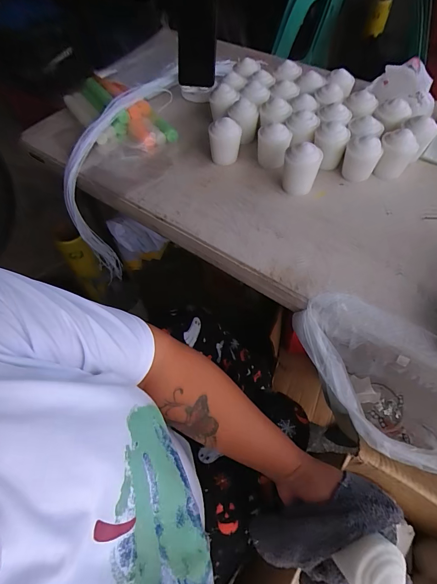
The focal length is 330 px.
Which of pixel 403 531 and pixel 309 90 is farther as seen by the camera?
pixel 309 90

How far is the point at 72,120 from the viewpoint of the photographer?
0.725 meters

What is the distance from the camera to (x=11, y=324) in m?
0.223

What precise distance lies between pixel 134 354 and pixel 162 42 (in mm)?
787

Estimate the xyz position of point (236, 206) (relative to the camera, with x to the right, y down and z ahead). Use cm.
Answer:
(3.0, -13.9, 53.1)

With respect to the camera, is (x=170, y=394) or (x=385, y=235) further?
(x=385, y=235)

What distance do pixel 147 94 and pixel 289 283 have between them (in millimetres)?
497

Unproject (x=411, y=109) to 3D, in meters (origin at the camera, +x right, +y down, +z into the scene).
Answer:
(0.338, -0.320, 0.572)

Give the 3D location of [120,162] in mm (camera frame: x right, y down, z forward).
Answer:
(-179, -235, 591)

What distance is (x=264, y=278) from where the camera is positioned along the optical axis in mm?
470

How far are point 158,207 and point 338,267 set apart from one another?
30.1 cm

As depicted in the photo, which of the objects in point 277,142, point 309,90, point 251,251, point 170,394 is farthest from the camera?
point 309,90

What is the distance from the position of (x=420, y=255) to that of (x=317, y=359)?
0.705 feet

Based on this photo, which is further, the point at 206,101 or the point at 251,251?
the point at 206,101

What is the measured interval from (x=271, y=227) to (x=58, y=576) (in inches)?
17.36

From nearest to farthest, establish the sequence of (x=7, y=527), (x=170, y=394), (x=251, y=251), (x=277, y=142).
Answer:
(x=7, y=527) → (x=170, y=394) → (x=251, y=251) → (x=277, y=142)

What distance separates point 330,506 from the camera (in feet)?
1.108

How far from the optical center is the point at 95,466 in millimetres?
212

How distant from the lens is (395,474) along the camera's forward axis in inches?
16.71

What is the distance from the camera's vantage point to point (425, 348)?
393mm

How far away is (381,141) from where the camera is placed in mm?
534

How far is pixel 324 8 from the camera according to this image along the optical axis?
4.014ft

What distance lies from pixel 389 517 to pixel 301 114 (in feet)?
1.911
